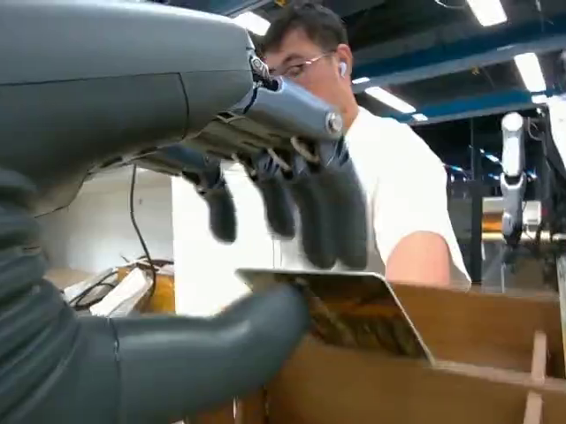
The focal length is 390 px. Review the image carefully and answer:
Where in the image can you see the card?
(344, 309)

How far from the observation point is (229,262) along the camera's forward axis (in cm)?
59.7

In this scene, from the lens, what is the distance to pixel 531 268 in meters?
1.740

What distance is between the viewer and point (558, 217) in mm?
1662

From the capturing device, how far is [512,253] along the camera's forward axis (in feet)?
5.870

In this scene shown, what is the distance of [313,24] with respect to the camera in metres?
0.702

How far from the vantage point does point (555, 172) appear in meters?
1.670
